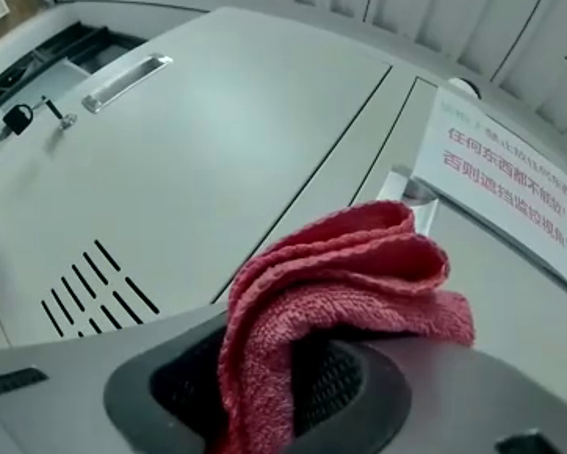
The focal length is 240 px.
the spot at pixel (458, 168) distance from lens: 17.1 cm
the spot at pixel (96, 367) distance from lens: 10.2 cm
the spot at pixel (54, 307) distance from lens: 10.9 cm
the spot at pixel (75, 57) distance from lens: 156.0 cm
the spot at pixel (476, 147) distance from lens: 18.4 cm
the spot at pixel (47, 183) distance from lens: 14.0 cm
